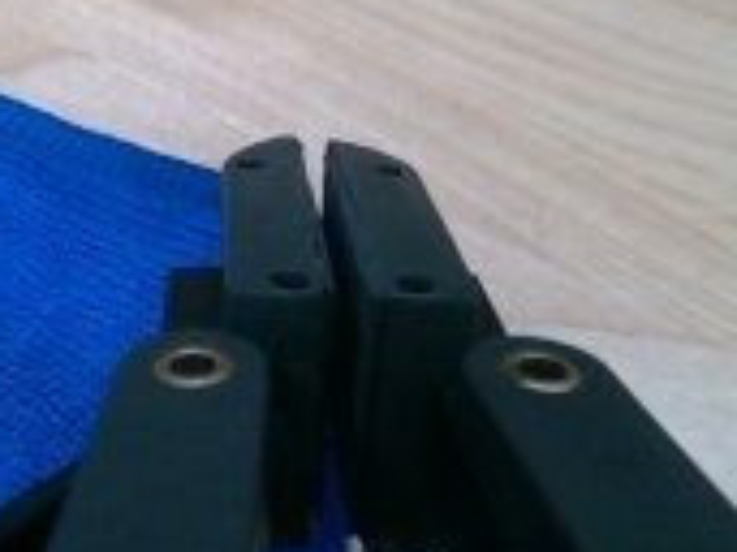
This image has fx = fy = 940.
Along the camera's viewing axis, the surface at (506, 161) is 15.3 cm out.
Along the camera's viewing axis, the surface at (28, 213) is 13.4 cm out.
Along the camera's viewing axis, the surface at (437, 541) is 8.4 cm out.
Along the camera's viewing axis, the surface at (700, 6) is 17.7 cm out.
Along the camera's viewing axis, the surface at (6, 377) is 12.2 cm out.
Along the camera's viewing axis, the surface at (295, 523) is 8.4 cm out.
